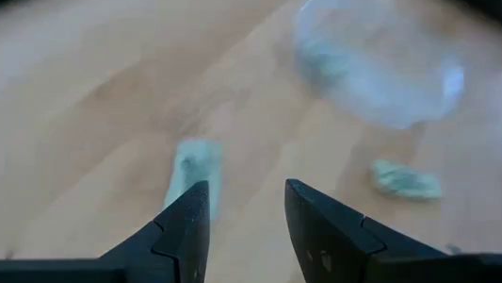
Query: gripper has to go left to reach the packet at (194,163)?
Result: yes
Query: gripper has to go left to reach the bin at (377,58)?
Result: no
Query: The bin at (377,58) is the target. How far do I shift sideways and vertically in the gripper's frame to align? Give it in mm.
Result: 162 millimetres right, 23 millimetres up
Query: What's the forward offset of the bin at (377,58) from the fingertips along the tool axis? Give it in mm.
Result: 242 millimetres
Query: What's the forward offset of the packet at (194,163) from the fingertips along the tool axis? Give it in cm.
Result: 9.5 centimetres
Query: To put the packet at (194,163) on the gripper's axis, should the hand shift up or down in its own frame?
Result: down
